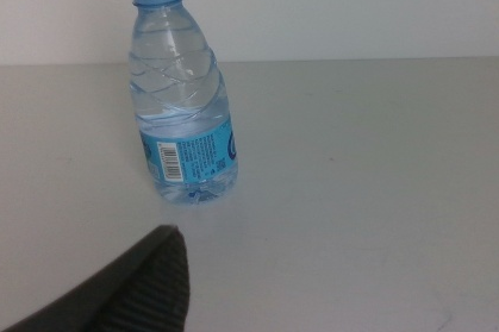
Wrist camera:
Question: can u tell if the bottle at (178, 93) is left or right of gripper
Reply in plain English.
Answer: In the photo, the bottle at (178, 93) is found to the left of the gripper.

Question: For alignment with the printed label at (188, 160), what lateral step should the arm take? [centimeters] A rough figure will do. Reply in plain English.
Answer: Lining my fingers up with the printed label at (188, 160) takes a sideways move of 10 cm to the left.

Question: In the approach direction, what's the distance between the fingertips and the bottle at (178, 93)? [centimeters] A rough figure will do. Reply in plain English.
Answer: To be level with the bottle at (178, 93), the gripper must still advance 25 cm.

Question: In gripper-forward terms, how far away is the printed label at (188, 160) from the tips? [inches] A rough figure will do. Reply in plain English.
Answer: For the fingertips to be even with the printed label at (188, 160), the arm must advance 10 in.

